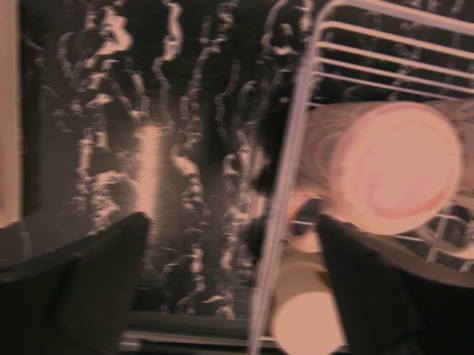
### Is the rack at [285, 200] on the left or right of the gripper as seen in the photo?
right

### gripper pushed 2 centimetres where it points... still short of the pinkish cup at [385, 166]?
yes

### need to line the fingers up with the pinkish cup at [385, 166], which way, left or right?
right

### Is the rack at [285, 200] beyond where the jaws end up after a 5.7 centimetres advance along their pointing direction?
no

